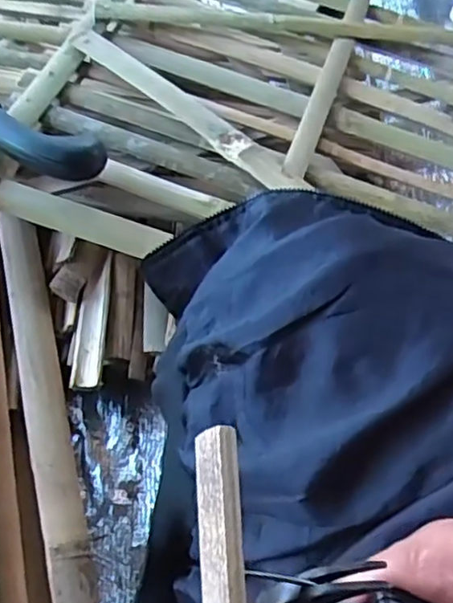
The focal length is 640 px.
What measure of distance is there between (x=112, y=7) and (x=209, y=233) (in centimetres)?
30.1

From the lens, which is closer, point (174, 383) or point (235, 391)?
point (235, 391)

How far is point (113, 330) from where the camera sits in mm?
560

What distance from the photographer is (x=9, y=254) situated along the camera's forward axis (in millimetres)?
564

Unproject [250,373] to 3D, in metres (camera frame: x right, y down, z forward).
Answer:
(0.015, 0.045, 0.397)

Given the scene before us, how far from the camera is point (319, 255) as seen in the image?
1.369 ft

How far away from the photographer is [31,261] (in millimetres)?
572

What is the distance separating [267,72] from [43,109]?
0.239m

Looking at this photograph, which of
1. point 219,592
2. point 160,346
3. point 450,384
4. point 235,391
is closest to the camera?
point 219,592

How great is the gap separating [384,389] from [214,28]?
0.489m

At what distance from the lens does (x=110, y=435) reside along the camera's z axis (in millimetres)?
555

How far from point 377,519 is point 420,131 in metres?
0.464

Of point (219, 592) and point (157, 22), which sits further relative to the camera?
point (157, 22)

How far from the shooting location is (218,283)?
469 mm

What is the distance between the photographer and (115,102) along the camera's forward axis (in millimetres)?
625

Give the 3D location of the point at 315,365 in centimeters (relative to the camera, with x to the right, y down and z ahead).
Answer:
(5.3, 3.9, 38.4)

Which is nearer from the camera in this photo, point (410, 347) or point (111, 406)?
point (410, 347)

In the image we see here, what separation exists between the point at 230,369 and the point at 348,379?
80 mm

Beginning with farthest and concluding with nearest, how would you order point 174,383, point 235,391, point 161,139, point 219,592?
1. point 161,139
2. point 174,383
3. point 235,391
4. point 219,592

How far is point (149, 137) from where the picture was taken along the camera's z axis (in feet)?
1.987

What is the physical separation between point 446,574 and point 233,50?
0.608 meters

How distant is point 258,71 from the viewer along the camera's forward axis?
2.287 ft

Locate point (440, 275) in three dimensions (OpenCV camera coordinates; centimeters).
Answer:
(12.8, -1.5, 39.3)
